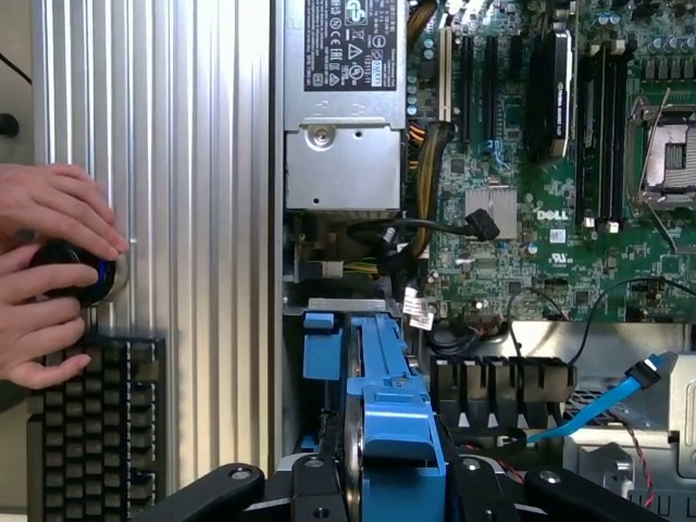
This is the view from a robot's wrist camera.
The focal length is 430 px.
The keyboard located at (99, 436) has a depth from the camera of 38.9 cm.
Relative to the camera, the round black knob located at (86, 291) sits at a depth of 38.4 cm.
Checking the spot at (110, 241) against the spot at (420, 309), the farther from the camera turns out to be the spot at (110, 241).
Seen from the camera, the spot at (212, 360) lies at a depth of 41.8 cm.
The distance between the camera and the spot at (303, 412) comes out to 29.7 cm.
